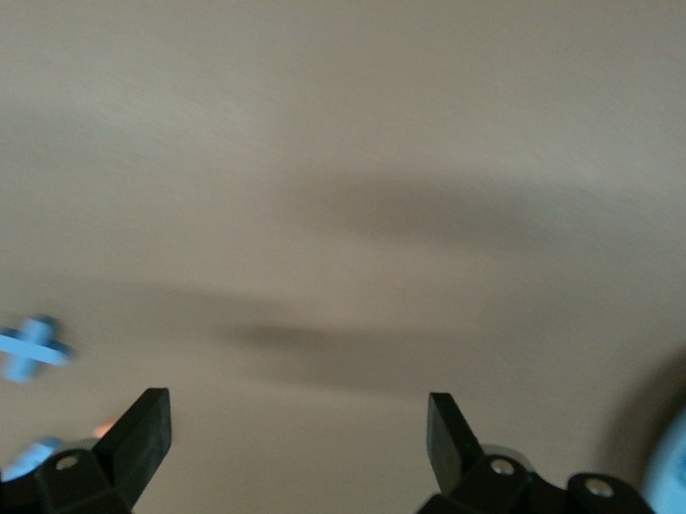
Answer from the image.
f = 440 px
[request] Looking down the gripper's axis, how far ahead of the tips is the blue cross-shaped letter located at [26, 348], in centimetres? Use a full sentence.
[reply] Counting only the direction the gripper points, the blue cross-shaped letter located at [26, 348] is ahead of the jaw tips by 6 centimetres.
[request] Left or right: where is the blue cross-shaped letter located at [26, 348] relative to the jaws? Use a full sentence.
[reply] Aligning the TCP with the blue cross-shaped letter located at [26, 348] requires a shift to the left.
